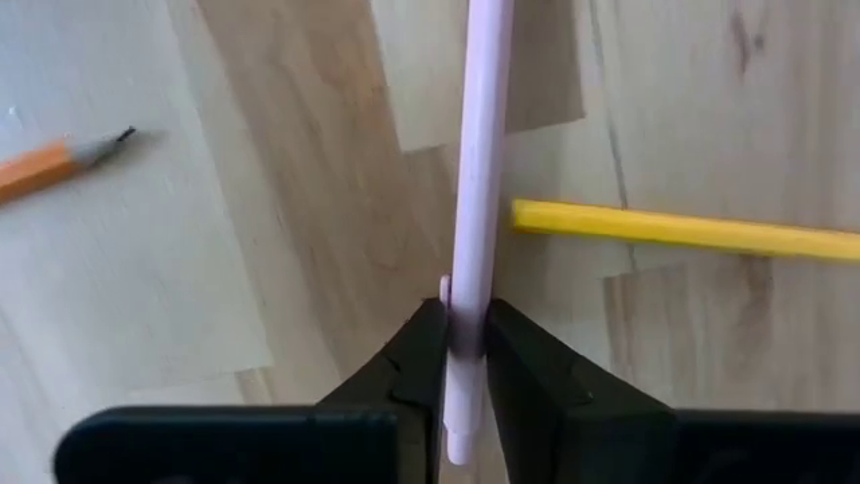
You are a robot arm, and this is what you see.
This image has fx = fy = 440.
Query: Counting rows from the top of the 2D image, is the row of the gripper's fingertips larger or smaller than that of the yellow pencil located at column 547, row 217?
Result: larger
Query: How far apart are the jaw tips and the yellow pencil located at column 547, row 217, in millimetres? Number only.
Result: 32
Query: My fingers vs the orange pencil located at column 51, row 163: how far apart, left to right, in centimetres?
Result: 10.1 left
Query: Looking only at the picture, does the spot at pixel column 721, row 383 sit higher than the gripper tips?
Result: no
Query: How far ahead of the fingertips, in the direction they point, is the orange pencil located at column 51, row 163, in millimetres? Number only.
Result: 6
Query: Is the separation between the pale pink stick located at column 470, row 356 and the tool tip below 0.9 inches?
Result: yes
